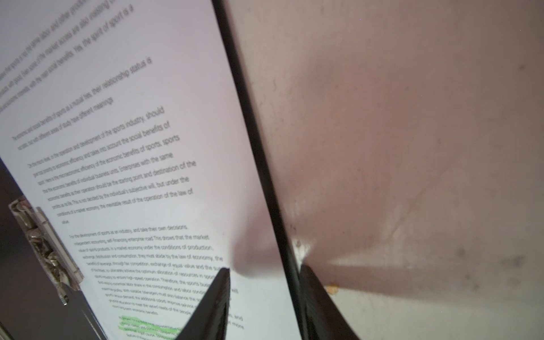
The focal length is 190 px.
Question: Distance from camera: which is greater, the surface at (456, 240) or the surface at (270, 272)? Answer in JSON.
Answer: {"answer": "surface at (270, 272)"}

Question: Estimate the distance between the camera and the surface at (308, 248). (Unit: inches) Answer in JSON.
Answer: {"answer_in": 3.7}

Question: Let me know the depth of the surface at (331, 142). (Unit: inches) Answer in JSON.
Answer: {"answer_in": 2.9}

